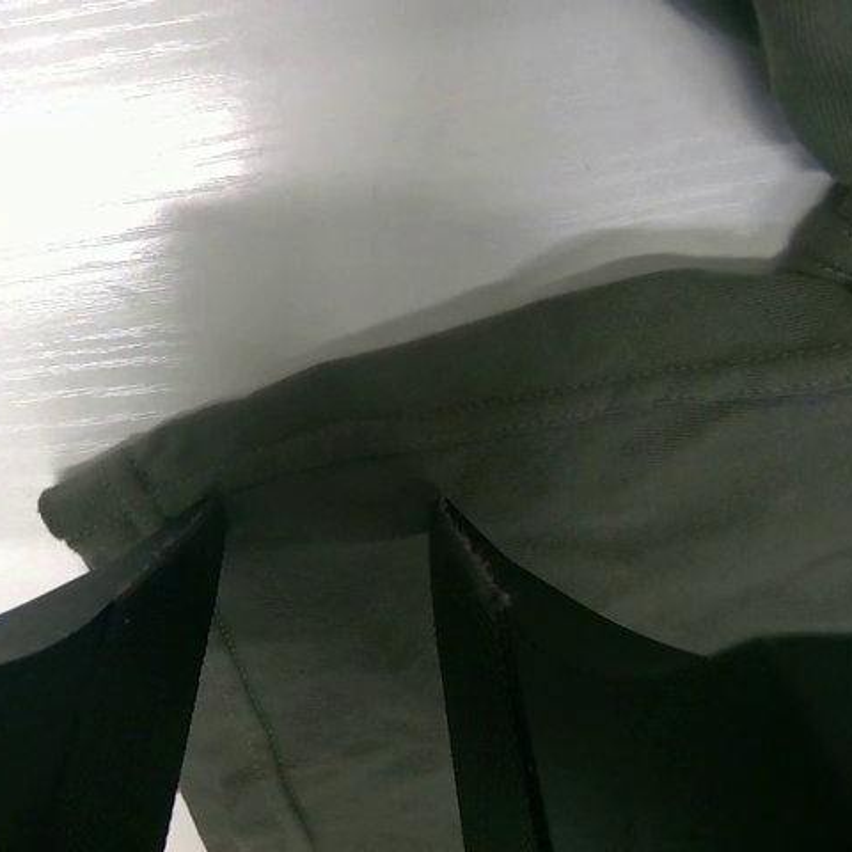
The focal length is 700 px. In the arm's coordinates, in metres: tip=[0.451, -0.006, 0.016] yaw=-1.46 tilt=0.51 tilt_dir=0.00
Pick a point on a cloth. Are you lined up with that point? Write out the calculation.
Cloth: at (634, 444)
Going straight down, the gripper lands at: (321, 510)
Error right in the image ≈ 0.063 m
Error up in the image ≈ 0.017 m
Image right, in the arm's axes = (cos(yaw), sin(yaw)) = (cos(-1.46), sin(-1.46)) = (0.111, -0.994)
Image up, in the arm's axes = (-sin(yaw), cos(yaw)) = (0.994, 0.111)
Move = error right × image right + error up × image up = 0.063 × (0.111, -0.994) + 0.017 × (0.994, 0.111) = (0.024, -0.061) m
Target = tip + move = (0.451, -0.006) + (0.024, -0.061) = (0.475, -0.067) m
Length of the move = √(0.024² + (-0.061)²) = 0.066 m
Lined up (within 0.02 m)? 0.066 ≥ 0.02, so no
